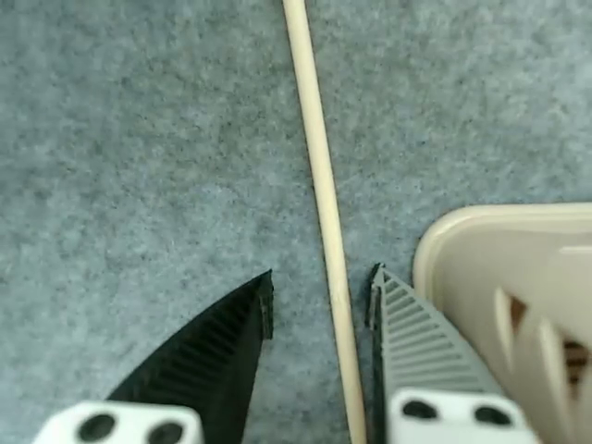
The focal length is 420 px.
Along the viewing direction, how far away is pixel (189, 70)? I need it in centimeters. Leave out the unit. 13.7
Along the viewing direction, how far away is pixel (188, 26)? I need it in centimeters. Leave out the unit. 13.5
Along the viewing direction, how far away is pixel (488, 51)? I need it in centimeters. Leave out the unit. 13.3
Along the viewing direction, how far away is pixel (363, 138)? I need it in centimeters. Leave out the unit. 13.8
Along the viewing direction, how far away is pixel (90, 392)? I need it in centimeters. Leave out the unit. 15.4
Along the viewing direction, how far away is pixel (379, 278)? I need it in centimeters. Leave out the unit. 12.3
